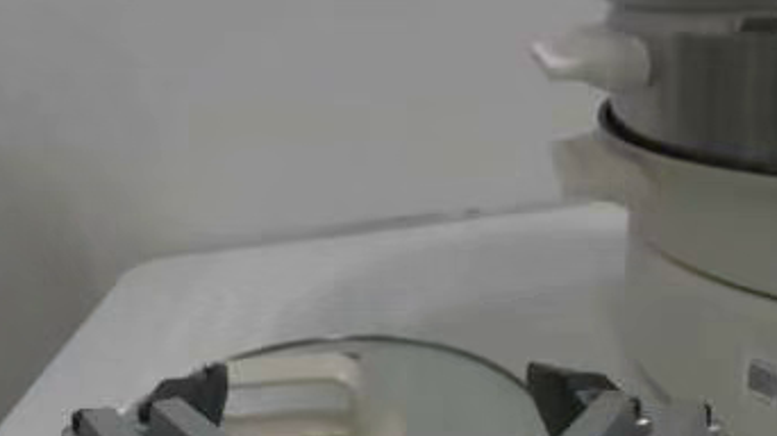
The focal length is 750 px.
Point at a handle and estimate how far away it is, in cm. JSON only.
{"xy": [598, 57], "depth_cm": 34.6}
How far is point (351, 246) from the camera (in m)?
0.70
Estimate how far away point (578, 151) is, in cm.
40.4
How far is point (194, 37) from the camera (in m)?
0.69
